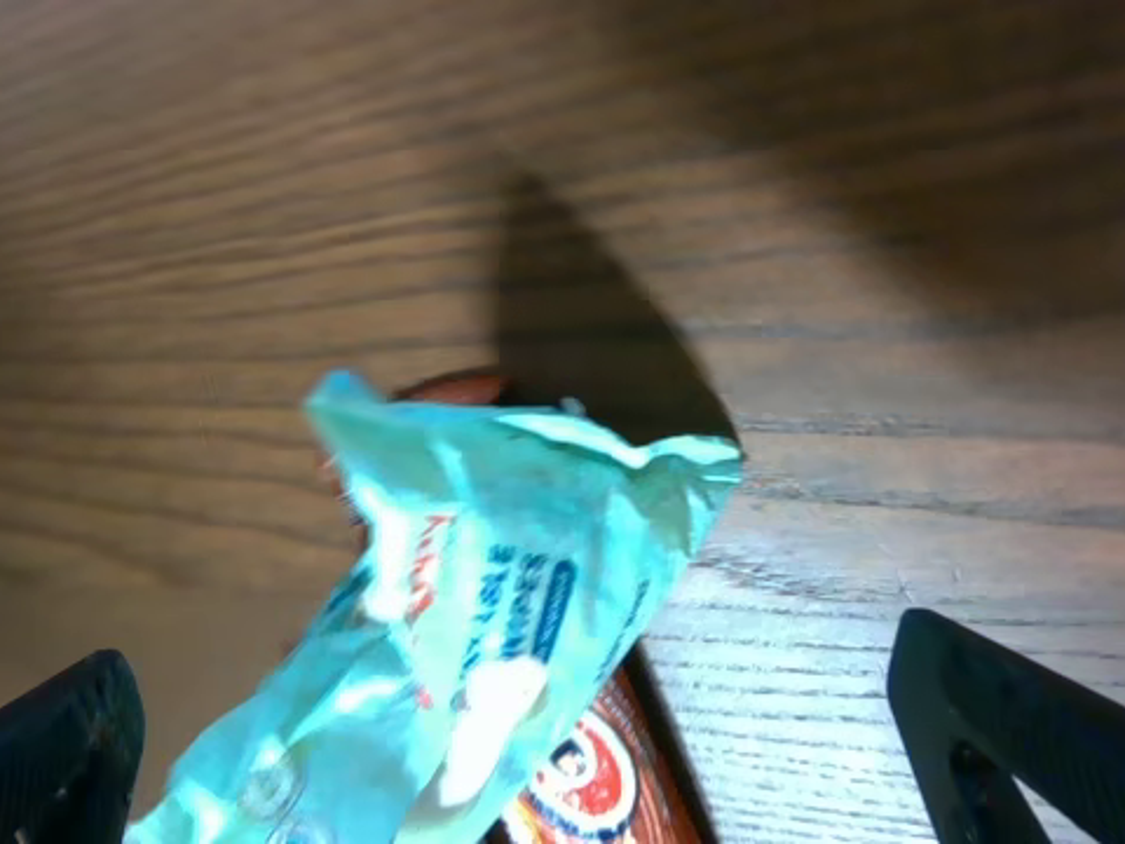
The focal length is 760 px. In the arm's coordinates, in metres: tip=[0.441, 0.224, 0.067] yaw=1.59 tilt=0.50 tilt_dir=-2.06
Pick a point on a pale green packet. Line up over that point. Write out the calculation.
Pale green packet: at (537, 519)
Spot straight below the gripper: (590, 586)
Gap right in the image ≈ -0.009 m
Gap up in the image ≈ 0.011 m
Image right, in the arm's axes = (cos(yaw), sin(yaw)) = (cos(1.59), sin(1.59)) = (-0.019, 1.000)
Image up, in the arm's axes = (-sin(yaw), cos(yaw)) = (-1.000, -0.019)
Move = gap right · image right + gap up · image up = -0.009 · (-0.019, 1.000) + 0.011 · (-1.000, -0.019) = (-0.011, -0.009) m
Target = tip + move = (0.441, 0.224) + (-0.011, -0.009) = (0.430, 0.215) m
Length of the move = √((-0.011)² + (-0.009)²) = 0.014 m
Lined up before the move (within 0.02 m)? 0.014 < 0.02, so yes
